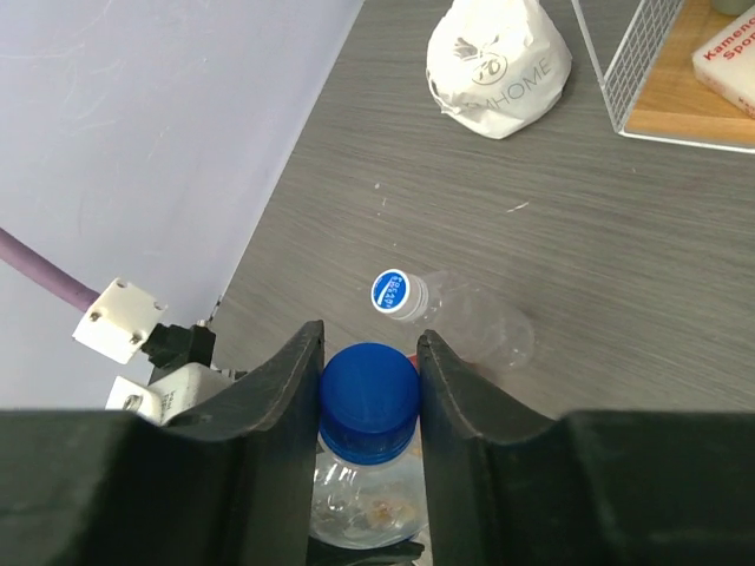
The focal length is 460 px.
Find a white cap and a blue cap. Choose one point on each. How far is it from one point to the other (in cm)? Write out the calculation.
White cap: at (399, 294), depth ~ 28.7 cm
Blue cap: at (371, 382), depth ~ 12.8 cm
Offset in the image plane ~ 2.5 cm
Depth offset = 28.7 - 12.8 = 15.9 cm
Straight-line distance = sqrt(offset in the image plane**2 + depth offset**2) = sqrt(2.5**2 + 15.9**2) = 16.1 cm
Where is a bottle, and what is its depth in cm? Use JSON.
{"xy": [368, 492], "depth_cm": 21.4}
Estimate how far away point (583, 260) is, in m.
0.435
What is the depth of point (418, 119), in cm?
61.2
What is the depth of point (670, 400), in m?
0.364
